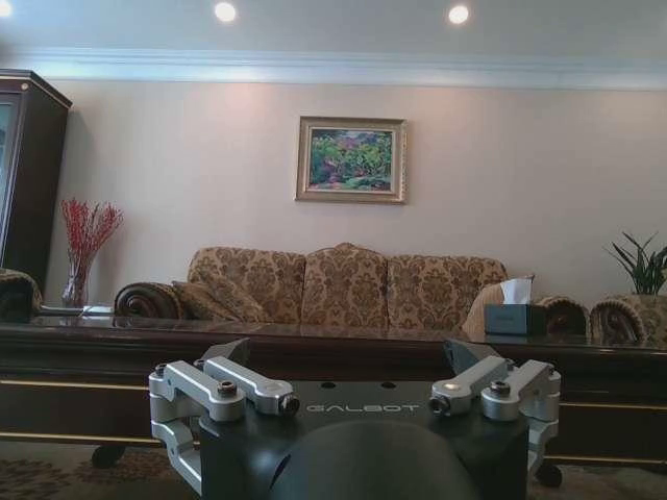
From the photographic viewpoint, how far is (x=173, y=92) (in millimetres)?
3083

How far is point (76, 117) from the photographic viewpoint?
3.062 meters

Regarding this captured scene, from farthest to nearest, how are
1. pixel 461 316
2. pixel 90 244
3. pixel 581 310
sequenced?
pixel 90 244 → pixel 461 316 → pixel 581 310

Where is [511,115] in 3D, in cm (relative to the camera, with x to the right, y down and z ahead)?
(135.6, -102.9, 300.2)

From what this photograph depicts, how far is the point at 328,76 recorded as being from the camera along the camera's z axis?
3.076 m

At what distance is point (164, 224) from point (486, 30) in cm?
262.4

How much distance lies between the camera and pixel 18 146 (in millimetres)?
2605

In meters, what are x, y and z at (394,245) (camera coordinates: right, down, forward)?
(0.463, -0.057, 2.870)

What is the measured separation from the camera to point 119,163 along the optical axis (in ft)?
9.848

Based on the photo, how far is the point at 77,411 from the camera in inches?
28.28

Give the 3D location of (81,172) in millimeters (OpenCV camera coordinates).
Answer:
(-1830, -602, 2996)

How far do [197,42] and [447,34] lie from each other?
1807 mm

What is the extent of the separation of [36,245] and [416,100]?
289.1cm

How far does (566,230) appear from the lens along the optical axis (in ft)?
9.372

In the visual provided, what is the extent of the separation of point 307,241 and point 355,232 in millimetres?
344

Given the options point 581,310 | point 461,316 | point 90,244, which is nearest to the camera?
point 581,310

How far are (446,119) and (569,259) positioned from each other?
1331mm

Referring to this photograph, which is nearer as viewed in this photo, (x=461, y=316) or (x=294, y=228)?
(x=461, y=316)

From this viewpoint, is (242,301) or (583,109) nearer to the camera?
(242,301)

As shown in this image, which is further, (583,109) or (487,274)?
(583,109)

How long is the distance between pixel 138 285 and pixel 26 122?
164.5 centimetres

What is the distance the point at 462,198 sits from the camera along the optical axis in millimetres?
2912

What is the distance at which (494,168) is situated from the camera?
9.651 ft
